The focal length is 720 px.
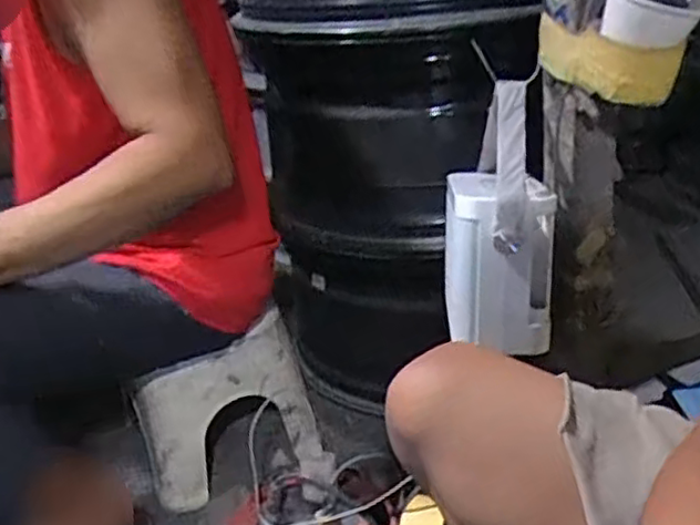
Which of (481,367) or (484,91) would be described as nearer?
(481,367)

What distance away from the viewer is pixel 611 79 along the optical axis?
0.608m

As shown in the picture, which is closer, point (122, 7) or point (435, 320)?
point (122, 7)

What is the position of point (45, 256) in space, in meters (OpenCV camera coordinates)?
(-0.270, -0.005, 0.662)

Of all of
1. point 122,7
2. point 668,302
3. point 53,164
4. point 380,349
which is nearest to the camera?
point 122,7

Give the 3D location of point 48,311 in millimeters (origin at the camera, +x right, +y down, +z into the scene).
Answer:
(-288, 47, 710)

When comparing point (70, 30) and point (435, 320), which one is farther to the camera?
point (435, 320)

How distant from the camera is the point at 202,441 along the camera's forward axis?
936 millimetres

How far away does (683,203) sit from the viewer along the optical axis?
4.550ft

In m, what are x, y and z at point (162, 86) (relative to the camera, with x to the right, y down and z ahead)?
(-0.163, -0.153, 0.642)

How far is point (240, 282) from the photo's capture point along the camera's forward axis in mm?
861

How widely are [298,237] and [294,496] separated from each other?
0.354 metres

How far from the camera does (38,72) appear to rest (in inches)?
28.60

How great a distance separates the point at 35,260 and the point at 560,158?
49.4 centimetres

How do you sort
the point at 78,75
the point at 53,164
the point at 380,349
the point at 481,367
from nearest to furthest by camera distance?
the point at 481,367, the point at 78,75, the point at 53,164, the point at 380,349

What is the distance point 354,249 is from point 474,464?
0.517 metres

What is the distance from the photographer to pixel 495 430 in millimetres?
489

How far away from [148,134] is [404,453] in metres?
0.372

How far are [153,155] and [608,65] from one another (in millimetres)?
408

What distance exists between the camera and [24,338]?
2.255ft

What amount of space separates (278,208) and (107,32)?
1.459ft

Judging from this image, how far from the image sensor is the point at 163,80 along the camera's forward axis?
2.095ft

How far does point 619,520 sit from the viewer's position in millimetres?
425
